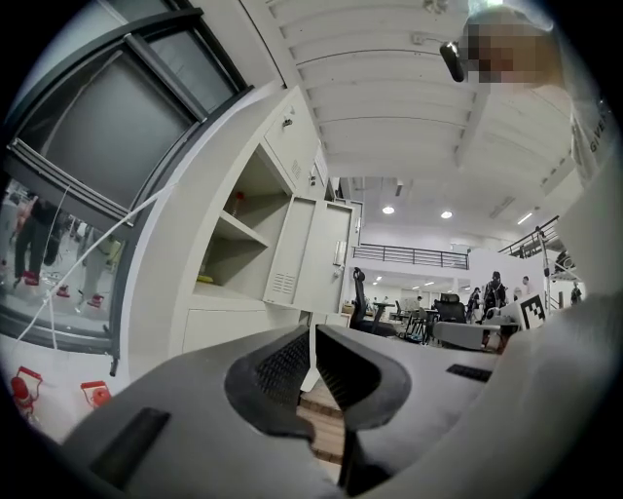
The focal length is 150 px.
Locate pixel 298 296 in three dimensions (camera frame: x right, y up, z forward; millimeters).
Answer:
(-47, -158, 476)

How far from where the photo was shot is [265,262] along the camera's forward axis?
0.531 metres

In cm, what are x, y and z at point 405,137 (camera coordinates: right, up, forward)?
(116.1, 139.6, 139.1)

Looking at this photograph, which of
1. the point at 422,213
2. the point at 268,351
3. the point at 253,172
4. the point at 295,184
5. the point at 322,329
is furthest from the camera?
the point at 422,213

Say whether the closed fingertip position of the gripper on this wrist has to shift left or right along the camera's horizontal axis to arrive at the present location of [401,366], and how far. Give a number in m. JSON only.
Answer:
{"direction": "right", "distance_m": 0.030}

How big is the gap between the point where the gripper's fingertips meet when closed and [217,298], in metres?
0.295

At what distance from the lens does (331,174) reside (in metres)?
2.023

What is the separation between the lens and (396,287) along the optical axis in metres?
5.942

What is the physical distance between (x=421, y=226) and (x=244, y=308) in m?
7.729

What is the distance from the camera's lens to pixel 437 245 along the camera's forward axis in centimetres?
565.2

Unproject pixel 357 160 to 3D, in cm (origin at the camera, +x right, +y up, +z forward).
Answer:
(63.2, 124.7, 182.1)

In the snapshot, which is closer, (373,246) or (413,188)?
(413,188)

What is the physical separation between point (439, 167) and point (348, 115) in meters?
1.405

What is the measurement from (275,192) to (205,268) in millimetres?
503

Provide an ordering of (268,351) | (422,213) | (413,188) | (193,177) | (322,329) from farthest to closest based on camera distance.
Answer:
(422,213)
(413,188)
(193,177)
(322,329)
(268,351)

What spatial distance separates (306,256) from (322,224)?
0.465ft

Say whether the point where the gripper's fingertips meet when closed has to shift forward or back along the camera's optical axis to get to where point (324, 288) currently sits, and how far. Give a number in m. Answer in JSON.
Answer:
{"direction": "forward", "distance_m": 0.382}

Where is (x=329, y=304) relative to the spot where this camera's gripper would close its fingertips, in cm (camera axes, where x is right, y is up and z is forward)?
(5.0, -13.3, 36.7)

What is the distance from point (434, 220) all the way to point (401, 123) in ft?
20.308

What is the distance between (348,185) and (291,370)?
5607 mm

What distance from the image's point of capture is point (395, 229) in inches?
255.04

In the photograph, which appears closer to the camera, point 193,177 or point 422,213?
point 193,177

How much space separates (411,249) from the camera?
5.995 meters

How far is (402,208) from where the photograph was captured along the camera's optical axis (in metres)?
5.500

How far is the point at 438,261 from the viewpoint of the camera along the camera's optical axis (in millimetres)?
5572

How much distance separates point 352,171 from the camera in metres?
1.851

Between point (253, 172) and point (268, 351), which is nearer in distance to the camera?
point (268, 351)
